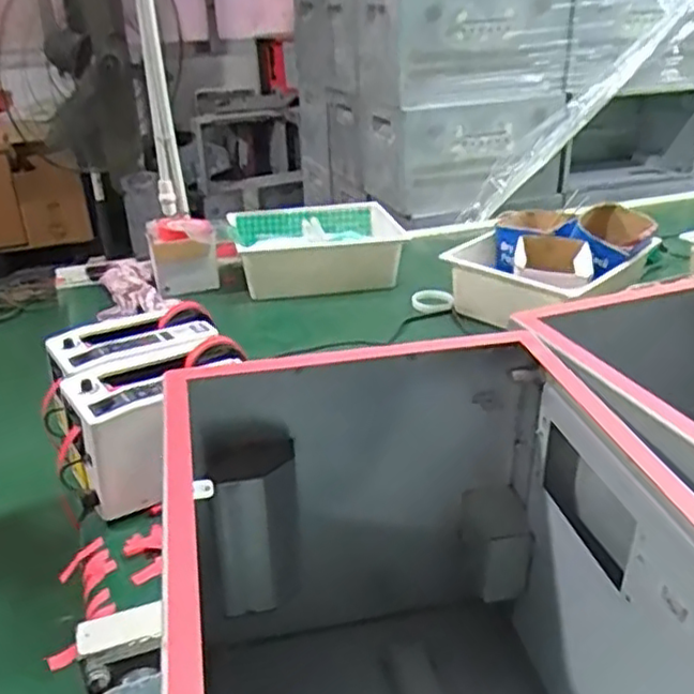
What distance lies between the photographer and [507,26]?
2.15 metres

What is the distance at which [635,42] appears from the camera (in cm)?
225.8

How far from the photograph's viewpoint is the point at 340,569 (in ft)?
2.29

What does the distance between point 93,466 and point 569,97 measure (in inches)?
78.20

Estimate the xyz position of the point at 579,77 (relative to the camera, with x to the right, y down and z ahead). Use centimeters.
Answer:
(74.2, -85.8, 231.7)

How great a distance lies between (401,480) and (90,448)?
1.266ft

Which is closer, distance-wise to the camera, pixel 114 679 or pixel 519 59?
pixel 114 679

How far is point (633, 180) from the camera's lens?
8.466 feet

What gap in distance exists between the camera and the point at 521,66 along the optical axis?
2250 millimetres

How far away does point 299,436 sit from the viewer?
616mm

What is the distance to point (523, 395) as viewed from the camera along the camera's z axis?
0.64m

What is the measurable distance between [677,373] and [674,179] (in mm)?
2062

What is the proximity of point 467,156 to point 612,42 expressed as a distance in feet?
1.98

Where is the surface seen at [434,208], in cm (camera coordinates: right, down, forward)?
(27.7, -44.0, 231.0)

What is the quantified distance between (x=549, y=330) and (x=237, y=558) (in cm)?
33.7

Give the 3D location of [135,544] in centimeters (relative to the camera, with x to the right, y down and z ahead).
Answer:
(-23.7, 22.1, 81.4)

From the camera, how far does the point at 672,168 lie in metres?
2.60

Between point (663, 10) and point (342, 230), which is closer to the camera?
point (342, 230)

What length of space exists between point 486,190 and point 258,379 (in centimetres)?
172.5

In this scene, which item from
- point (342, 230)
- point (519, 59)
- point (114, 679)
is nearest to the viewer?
point (114, 679)

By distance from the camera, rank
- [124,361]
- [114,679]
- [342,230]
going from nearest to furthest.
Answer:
[114,679]
[124,361]
[342,230]

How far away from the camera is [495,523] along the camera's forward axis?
708 mm

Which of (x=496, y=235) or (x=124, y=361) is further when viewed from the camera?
(x=496, y=235)
